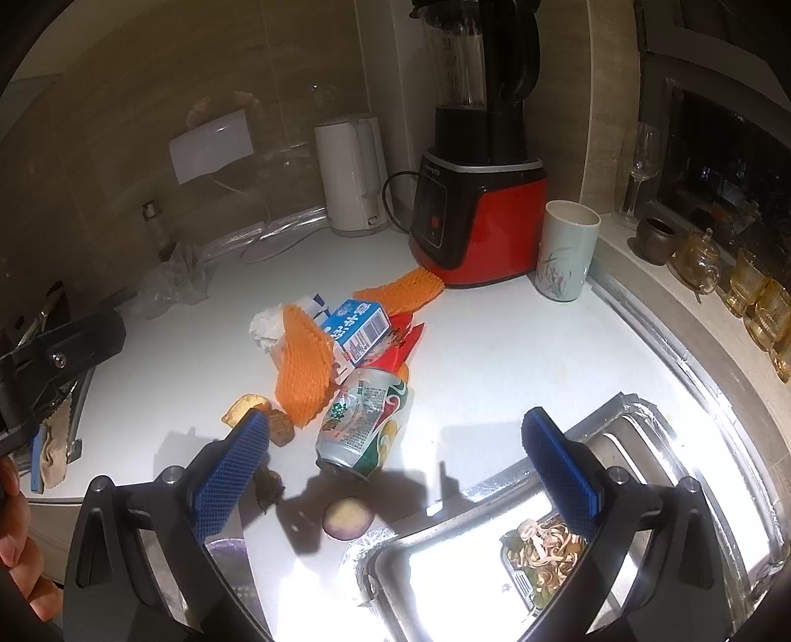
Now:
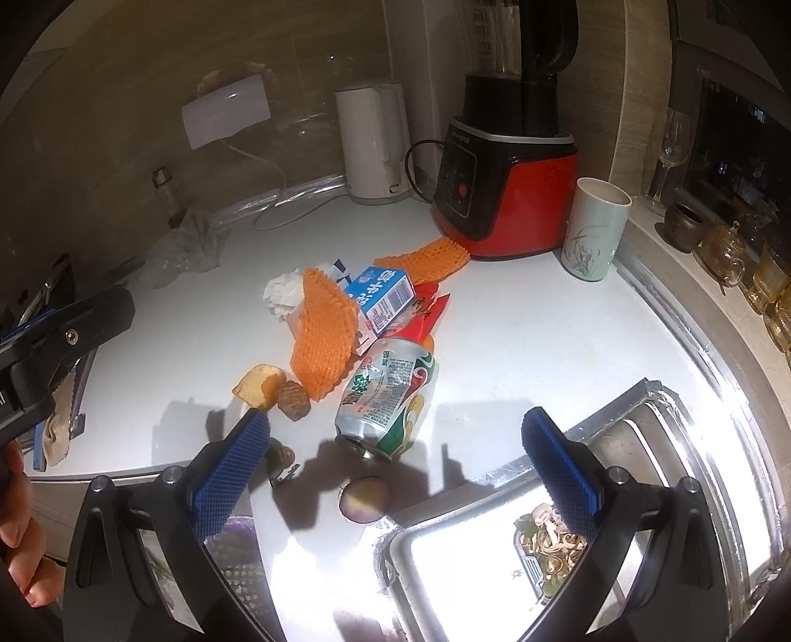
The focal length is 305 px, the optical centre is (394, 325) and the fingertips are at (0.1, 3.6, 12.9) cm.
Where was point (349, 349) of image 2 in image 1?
[327, 380]
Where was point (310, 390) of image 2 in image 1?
[294, 418]
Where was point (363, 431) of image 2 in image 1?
[340, 455]
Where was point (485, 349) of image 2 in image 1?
[459, 374]
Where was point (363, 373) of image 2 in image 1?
[340, 401]
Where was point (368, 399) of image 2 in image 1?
[345, 425]
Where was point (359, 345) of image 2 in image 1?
[337, 375]
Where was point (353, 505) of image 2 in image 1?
[334, 524]
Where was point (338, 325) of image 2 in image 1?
[316, 358]
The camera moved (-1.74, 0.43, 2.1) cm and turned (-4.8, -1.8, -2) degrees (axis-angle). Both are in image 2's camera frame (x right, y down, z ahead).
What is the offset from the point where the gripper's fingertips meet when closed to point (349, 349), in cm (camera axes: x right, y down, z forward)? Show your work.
Same point in image 1: (327, 380)
Lens distortion: too large to triangulate
Depth by eye: about 28.5 cm
Right of the camera = (x - centre x) * depth / focal length = (349 - 394) * 28.5 / 305 = -4.2 cm
Down from the camera = (y - centre y) * depth / focal length = (349 - 325) * 28.5 / 305 = 2.2 cm
From the fingertips = (right, down, depth) - fingertips = (-4.2, 2.2, 28.5) - (0.1, 3.6, 12.9) = (-4.3, -1.4, 15.6) cm
Would closing now pinch that exact spot? no
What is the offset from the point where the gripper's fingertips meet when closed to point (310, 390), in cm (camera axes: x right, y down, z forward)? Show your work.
Same point in image 1: (294, 418)
Lens distortion: small
With the camera's turn undone = (294, 418) rotated by (4.8, 1.8, 2) degrees = (304, 387)
Shift in x = 304 - 310 = -6 px, too small to triangulate
Depth by eye: about 31.5 cm
Right of the camera: about -9.1 cm
Down from the camera: about 7.1 cm
From the fingertips = (right, down, depth) - fingertips = (-9.1, 7.1, 31.5) - (0.1, 3.6, 12.9) = (-9.2, 3.5, 18.6) cm
Would closing now pinch that exact spot? no
